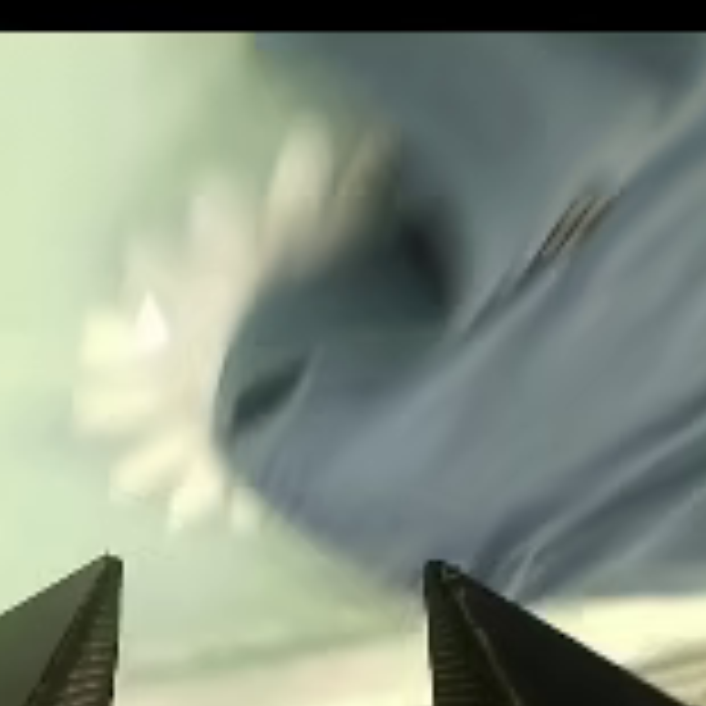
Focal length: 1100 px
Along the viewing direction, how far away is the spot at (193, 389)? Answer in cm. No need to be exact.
The camera is 27 cm from the spot at (193, 389).
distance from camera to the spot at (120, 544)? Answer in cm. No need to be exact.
Close to 29 cm.
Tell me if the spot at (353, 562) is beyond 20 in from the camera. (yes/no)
no
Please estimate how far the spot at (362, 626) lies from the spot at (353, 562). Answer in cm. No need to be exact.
My estimate is 4 cm.
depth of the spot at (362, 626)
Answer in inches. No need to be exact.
It's 15 in away.
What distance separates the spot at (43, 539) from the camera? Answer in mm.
About 277 mm.
